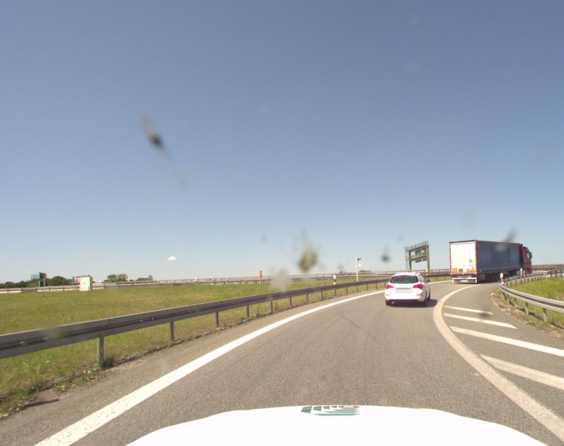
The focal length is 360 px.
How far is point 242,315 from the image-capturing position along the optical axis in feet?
40.5

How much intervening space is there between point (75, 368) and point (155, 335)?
289cm

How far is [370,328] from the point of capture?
9.05 meters

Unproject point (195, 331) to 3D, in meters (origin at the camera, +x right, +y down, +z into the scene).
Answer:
(-2.21, 2.81, 9.35)

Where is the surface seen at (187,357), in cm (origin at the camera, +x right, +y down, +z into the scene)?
(-169, 241, 645)

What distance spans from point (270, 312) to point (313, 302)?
456 centimetres

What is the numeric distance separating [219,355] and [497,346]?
5.49 meters

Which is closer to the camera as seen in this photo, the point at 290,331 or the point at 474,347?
the point at 474,347

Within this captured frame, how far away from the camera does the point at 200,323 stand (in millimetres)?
11118

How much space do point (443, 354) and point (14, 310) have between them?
1721 centimetres

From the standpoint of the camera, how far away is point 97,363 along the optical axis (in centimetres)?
640

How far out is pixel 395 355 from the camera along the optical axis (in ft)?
19.8

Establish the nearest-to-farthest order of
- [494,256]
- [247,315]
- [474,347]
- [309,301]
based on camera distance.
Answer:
[474,347]
[247,315]
[309,301]
[494,256]

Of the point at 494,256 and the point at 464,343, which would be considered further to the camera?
the point at 494,256

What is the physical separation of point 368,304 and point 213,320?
24.7ft

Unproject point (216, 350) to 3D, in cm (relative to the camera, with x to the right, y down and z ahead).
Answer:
(-126, 245, 688)

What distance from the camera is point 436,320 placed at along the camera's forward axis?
33.7ft

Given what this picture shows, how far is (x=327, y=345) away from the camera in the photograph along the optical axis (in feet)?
23.0

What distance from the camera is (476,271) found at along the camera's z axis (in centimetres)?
2980

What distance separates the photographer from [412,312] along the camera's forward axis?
12.4 meters

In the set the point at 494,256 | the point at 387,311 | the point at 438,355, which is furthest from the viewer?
the point at 494,256

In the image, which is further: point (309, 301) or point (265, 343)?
point (309, 301)

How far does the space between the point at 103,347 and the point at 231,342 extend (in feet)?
8.36
